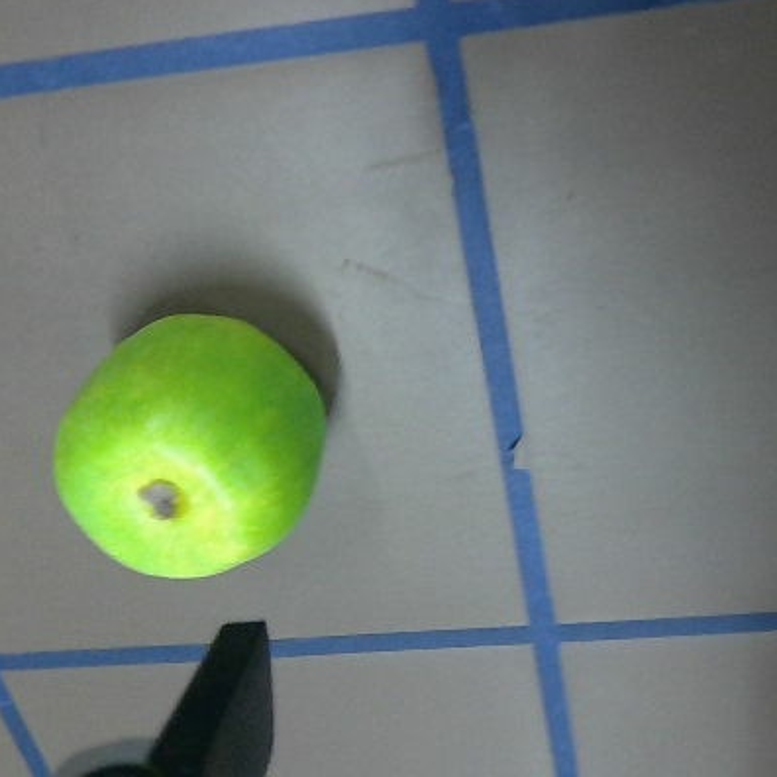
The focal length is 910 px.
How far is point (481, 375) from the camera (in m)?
0.312
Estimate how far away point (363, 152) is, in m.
0.281
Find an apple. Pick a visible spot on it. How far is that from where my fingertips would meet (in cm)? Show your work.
Where the fingertips would meet: at (542, 636), depth: about 16.0 cm
Apple: at (189, 438), depth: about 25.3 cm
Forward = object depth - fingertip depth = 25.3 - 16.0 = 9.3 cm
Right of the fingertips: about -9.1 cm
Down from the fingertips: about -2.2 cm
Straight-line distance = sqrt(forward^2 + right^2 + down^2) = sqrt(9.3^2 + (-9.1)^2 + (-2.2)^2) = 13.2 cm
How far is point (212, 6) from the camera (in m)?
0.265
